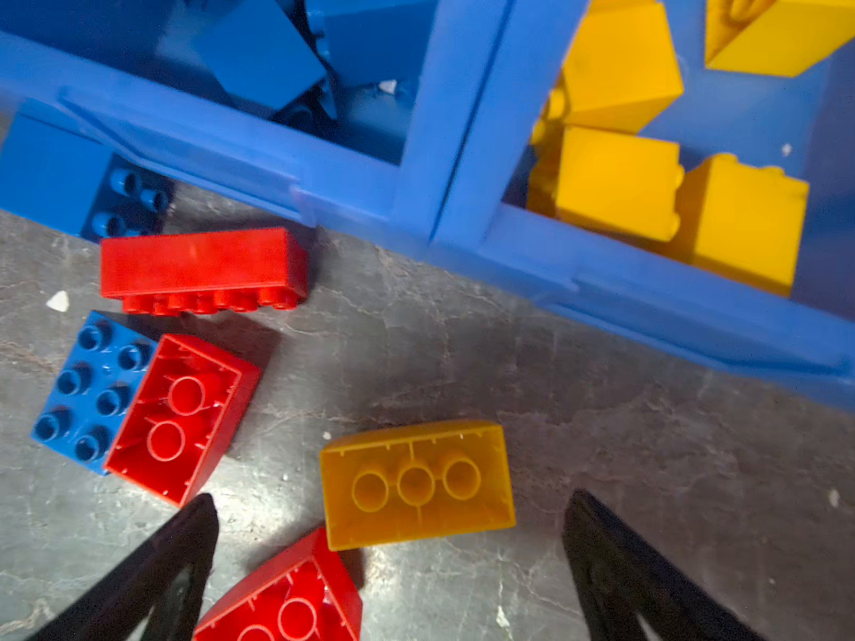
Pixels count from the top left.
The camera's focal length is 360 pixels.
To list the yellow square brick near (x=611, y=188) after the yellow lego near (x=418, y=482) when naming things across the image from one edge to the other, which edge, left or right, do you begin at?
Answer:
left
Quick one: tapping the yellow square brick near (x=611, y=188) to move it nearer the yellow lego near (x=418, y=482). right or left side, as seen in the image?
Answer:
right
